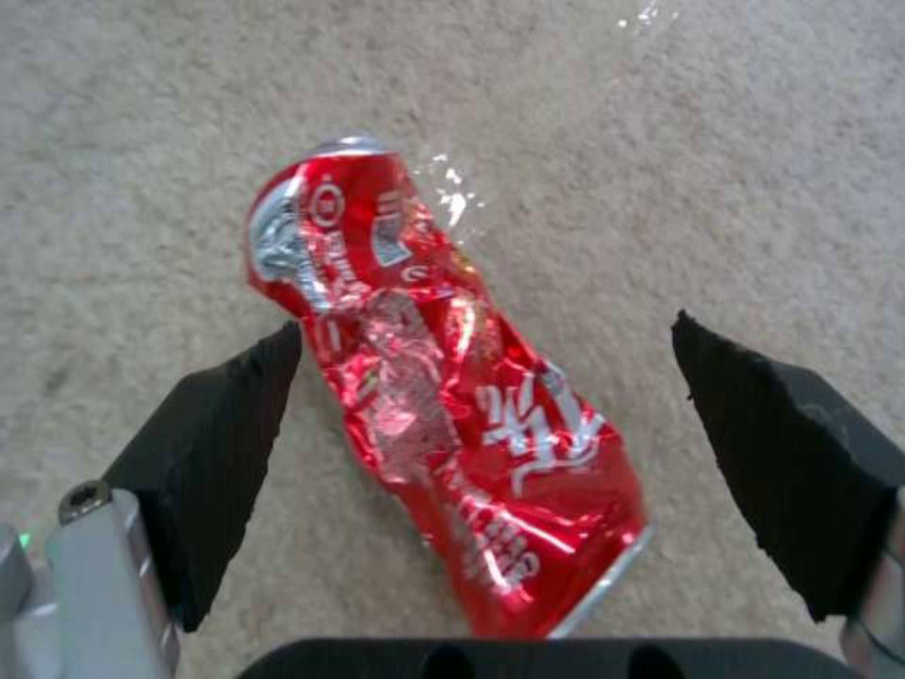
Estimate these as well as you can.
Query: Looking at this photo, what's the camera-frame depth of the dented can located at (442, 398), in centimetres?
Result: Somewhere near 13.4 centimetres.
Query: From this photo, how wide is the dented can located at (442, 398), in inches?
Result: Approximately 2.4 inches.
